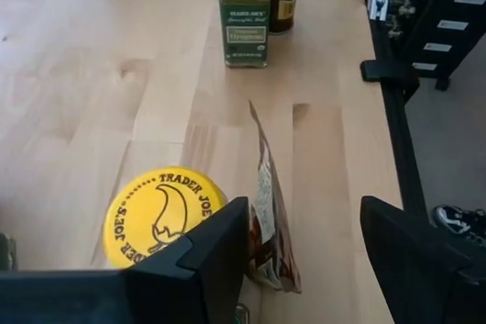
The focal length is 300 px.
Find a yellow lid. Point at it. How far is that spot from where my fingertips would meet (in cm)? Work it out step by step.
Where the fingertips would meet: pixel (302, 213), depth ≈ 11.0 cm
Yellow lid: pixel (171, 198), depth ≈ 12.2 cm
Ahead = object depth - fingertip depth = 12.2 - 11.0 = 1.2 cm
Right of the fingertips ≈ -5.2 cm
Down from the fingertips ≈ -0.4 cm
Distance = √(ahead² + right² + down²) = √(1.2² + (-5.2)² + (-0.4)²) = 5.4 cm
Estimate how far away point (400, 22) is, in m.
0.493
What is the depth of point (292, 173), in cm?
25.3
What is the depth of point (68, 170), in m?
0.240
